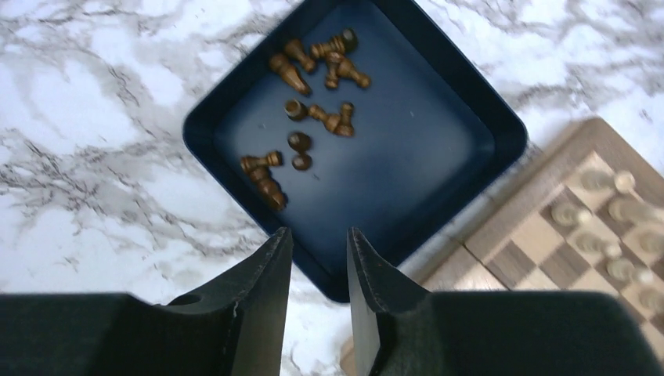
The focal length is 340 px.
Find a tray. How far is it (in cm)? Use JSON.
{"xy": [393, 178], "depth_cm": 29.1}
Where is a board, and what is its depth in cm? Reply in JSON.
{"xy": [521, 254], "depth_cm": 26.6}
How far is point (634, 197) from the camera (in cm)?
25.6
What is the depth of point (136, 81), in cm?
29.7
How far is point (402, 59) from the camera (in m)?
0.28
